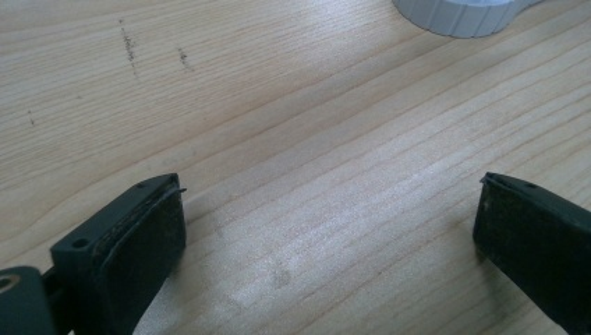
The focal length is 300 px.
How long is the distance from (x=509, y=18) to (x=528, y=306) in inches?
4.76

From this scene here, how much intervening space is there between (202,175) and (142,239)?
43 millimetres

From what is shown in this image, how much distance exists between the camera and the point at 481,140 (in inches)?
4.44

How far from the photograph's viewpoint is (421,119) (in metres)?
0.117

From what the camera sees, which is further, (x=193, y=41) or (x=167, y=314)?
(x=193, y=41)

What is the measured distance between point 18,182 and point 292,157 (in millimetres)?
98

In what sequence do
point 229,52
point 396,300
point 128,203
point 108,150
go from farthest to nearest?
point 229,52 → point 108,150 → point 396,300 → point 128,203

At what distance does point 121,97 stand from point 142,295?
3.51 inches

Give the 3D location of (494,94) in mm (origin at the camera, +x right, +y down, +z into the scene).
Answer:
(81, -30, 122)

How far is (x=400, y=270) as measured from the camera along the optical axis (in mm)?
93

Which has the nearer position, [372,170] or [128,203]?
[128,203]

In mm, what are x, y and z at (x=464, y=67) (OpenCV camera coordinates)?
(72, -43, 129)

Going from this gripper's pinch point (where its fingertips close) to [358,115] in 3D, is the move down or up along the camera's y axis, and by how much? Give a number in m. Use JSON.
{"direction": "up", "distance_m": 0.028}

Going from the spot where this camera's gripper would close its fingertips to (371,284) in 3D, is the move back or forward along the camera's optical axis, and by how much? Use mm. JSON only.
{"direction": "back", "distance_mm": 22}

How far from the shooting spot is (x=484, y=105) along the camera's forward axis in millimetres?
120

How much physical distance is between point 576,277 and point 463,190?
0.046 meters

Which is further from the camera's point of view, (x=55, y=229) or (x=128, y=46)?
(x=128, y=46)

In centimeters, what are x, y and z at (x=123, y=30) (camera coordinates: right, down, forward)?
(-8.1, -6.5, 14.2)

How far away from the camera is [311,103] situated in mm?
122

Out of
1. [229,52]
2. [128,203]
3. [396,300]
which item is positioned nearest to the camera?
[128,203]

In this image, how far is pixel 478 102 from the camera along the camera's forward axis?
0.395 ft

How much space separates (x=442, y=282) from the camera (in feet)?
0.298

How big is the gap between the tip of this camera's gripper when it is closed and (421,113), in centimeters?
4.9

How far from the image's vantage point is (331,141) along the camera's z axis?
0.114 meters

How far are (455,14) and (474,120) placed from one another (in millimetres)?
49

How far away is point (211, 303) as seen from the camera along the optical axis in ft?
0.293

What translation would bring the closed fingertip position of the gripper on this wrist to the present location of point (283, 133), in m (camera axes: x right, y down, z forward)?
(-0.014, -0.021, 0.002)
